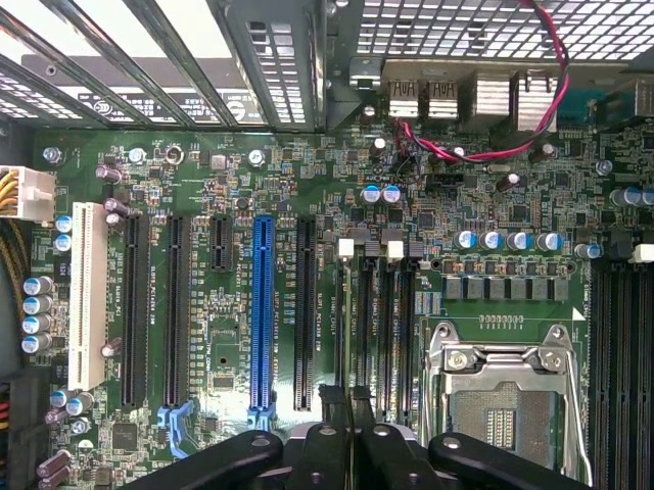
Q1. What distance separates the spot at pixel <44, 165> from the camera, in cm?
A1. 19.5 centimeters

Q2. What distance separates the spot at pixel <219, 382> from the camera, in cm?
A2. 19.5 centimeters

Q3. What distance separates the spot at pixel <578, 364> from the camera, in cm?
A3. 19.6 centimeters

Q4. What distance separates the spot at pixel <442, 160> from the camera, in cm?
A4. 19.2 centimeters

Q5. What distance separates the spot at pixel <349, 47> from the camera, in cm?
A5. 15.4 centimeters

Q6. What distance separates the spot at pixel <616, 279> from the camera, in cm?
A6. 19.3 centimeters

